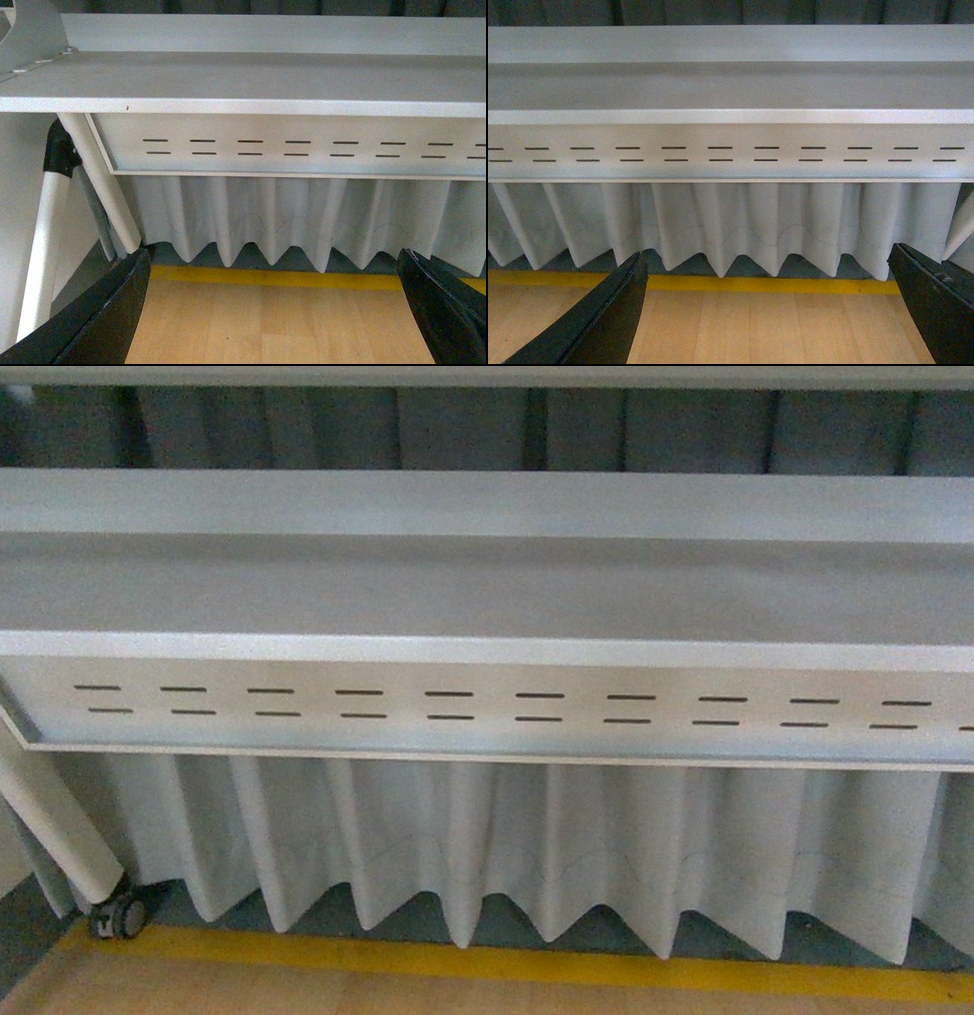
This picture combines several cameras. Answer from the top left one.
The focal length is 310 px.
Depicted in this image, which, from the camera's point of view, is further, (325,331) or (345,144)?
(325,331)

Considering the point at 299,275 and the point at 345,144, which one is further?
the point at 299,275

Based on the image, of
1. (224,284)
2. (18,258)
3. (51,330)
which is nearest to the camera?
(51,330)

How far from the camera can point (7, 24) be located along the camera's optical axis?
0.417 metres

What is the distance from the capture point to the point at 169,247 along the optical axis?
0.841 meters

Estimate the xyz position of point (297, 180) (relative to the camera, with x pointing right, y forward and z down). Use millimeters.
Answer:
(113, 643, -3)

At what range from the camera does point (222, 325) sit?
2.318 ft

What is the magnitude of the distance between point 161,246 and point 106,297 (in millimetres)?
798

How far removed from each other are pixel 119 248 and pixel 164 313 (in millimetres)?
190

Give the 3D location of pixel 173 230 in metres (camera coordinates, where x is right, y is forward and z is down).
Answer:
(-0.166, 0.736, 0.117)

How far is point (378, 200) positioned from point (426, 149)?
144 millimetres

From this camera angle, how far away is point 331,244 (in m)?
0.731

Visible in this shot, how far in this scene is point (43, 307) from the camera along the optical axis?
0.432 meters

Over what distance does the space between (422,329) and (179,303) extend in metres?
0.756

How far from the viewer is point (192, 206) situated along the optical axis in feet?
2.418

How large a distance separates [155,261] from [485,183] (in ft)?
2.664

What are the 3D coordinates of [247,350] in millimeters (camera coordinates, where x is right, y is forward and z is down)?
(9, 654, 362)

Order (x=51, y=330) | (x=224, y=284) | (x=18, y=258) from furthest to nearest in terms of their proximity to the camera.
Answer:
(x=224, y=284) → (x=18, y=258) → (x=51, y=330)

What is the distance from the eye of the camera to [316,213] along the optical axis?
2.285ft

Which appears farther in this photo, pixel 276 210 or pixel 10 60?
pixel 276 210

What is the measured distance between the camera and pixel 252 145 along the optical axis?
0.565 metres

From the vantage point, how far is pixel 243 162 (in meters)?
0.595

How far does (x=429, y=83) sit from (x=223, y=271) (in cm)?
65.4
